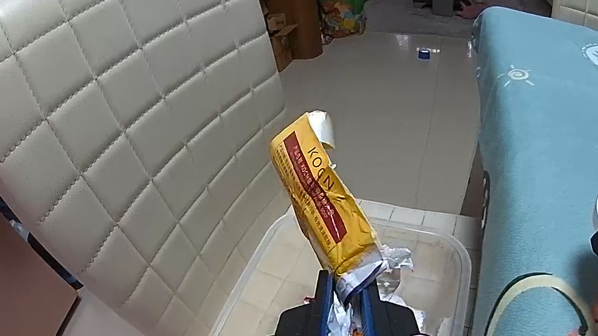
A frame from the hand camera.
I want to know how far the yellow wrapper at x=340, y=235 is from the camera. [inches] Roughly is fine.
5

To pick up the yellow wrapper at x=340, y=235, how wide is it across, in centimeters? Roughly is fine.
2

